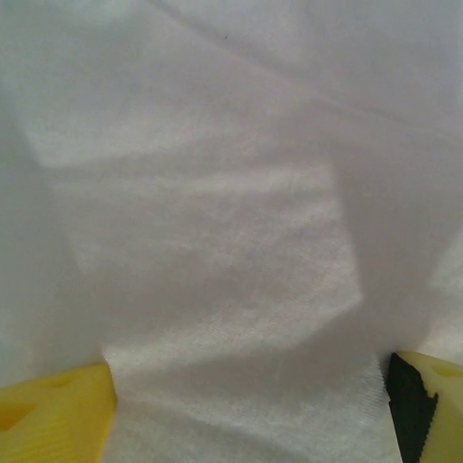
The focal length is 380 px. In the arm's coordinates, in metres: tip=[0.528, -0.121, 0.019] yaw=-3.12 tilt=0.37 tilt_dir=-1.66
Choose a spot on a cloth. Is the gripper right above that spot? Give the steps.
Cloth: at (231, 200)
Going straight down, the gripper lands at: (248, 372)
Error right in the picture: about -0.003 m
Error up in the picture: about 0.043 m
Picture right, in the arm's axes = (cos(yaw), sin(yaw)) = (cos(-3.12), sin(-3.12)) = (-1.000, -0.022)
Picture up, in the arm's axes = (-sin(yaw), cos(yaw)) = (0.022, -1.000)
Move = error right * picture right + error up * picture up = -0.003 * (-1.000, -0.022) + 0.043 * (0.022, -1.000) = (0.004, -0.043) m
Target = tip + move = (0.528, -0.121) + (0.004, -0.043) = (0.532, -0.164) m
Distance to move = sqrt(0.004^2 + (-0.043)^2) = 0.043 m
Lined up (within 0.02 m)? 0.043 >= 0.02, so no
